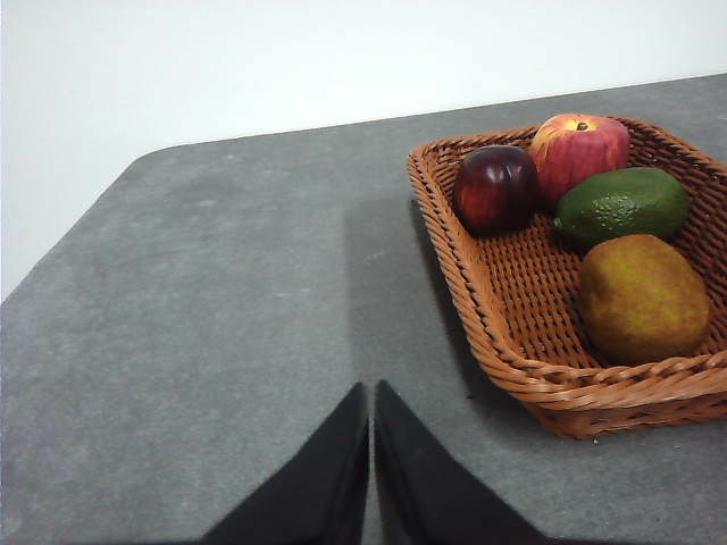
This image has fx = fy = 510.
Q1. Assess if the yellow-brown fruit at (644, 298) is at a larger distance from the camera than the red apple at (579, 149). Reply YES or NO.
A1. NO

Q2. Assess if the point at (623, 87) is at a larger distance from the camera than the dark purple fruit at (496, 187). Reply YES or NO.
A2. YES

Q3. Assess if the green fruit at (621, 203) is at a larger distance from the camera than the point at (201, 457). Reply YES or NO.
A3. YES

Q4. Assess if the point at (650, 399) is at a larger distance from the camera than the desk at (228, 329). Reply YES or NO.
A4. NO

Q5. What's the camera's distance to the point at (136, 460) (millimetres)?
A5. 259 mm

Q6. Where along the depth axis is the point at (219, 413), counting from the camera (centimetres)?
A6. 28.0 cm

